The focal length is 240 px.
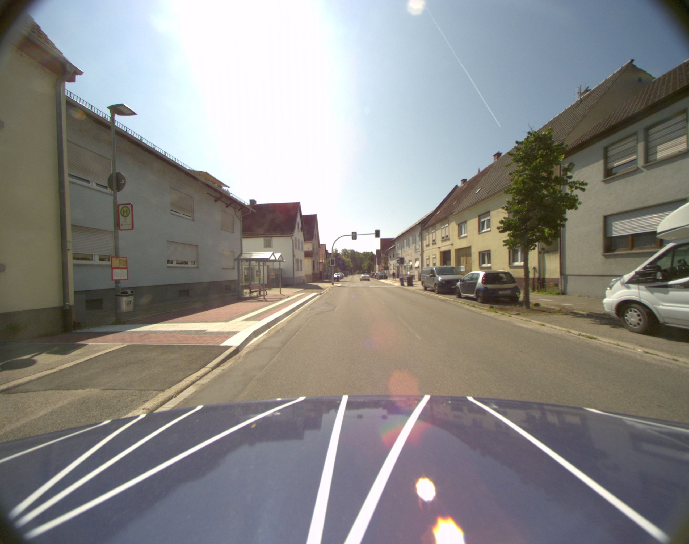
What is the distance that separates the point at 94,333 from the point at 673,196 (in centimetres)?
1859

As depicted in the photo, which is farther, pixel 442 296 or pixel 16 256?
pixel 442 296

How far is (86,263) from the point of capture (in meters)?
8.53

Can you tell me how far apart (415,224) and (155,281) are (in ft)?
126

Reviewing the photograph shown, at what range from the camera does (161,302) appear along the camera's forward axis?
11610 mm

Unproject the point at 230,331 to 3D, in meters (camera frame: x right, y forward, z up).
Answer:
(-3.05, 6.41, -1.51)

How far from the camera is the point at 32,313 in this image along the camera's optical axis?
5.48 meters

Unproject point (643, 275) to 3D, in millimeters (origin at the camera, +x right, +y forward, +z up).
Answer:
(6441, 5239, -21)

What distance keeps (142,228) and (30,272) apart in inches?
226

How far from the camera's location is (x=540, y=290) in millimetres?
13704

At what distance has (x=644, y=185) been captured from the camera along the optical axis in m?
8.94

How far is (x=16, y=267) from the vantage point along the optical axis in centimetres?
525

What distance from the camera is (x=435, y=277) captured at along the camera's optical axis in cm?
1644

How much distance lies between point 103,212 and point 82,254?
5.75 feet

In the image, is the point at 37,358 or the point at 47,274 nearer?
the point at 37,358

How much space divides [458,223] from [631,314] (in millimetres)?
19701

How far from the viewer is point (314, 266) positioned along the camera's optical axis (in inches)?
1733

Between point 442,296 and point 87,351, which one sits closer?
point 87,351

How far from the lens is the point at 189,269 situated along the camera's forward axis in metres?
13.5

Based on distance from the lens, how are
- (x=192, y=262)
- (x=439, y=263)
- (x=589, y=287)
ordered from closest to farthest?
(x=589, y=287) → (x=192, y=262) → (x=439, y=263)

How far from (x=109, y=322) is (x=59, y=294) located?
2435 mm

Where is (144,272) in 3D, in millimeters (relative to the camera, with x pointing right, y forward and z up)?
(-8879, 10673, 99)

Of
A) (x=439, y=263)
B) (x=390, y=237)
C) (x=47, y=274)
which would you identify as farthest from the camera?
(x=390, y=237)
